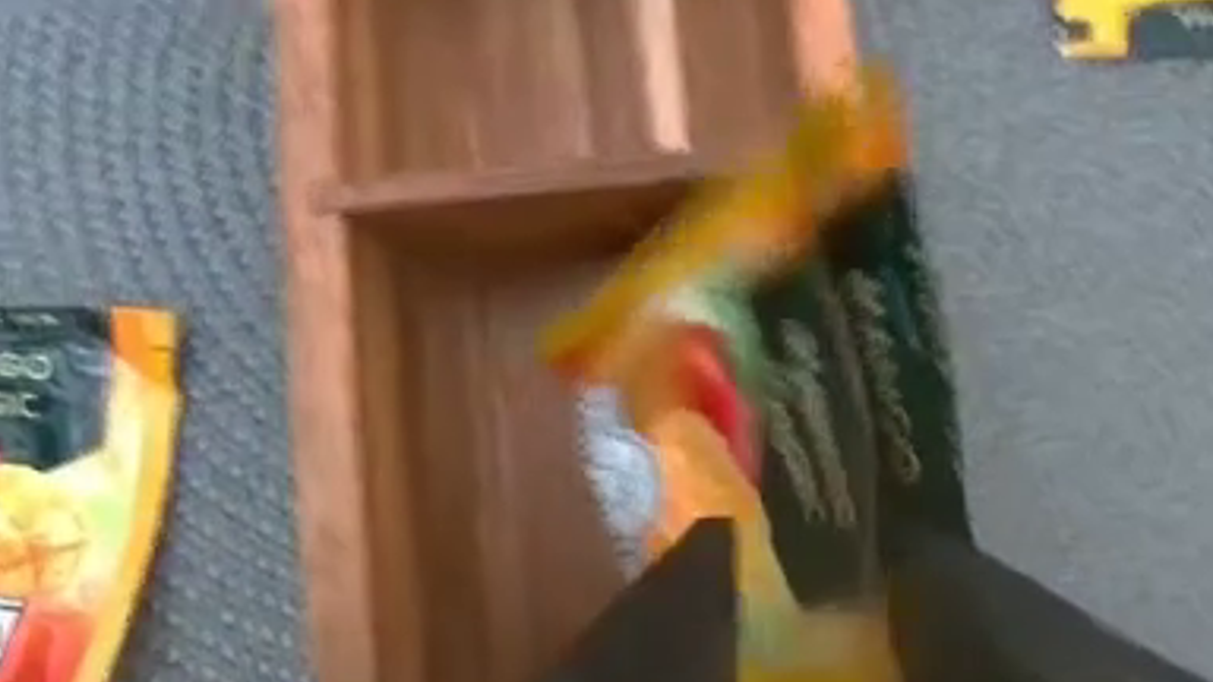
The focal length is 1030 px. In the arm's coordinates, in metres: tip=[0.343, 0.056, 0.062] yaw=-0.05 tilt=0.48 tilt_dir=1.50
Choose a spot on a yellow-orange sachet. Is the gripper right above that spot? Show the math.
Yellow-orange sachet: pixel (769, 415)
Going straight down, the gripper lands at: (816, 558)
Offset right in the image ≈ -0.005 m
Offset up in the image ≈ 0.018 m
Image right, in the arm's axes = (cos(yaw), sin(yaw)) = (cos(-0.05), sin(-0.05)) = (0.999, -0.050)
Image up, in the arm's axes = (-sin(yaw), cos(yaw)) = (0.050, 0.999)
Move = offset right · image right + offset up · image up = -0.005 · (0.999, -0.050) + 0.018 · (0.050, 0.999) = (-0.004, 0.018) m
New position = tip + move = (0.343, 0.056) + (-0.004, 0.018) = (0.339, 0.074) m
Distance to move = √((-0.004)² + 0.018²) = 0.018 m
Lined up (within 0.02 m)? 0.018 < 0.02, so yes
